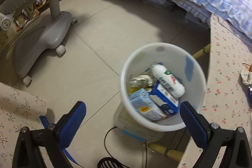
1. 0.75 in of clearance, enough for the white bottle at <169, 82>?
no
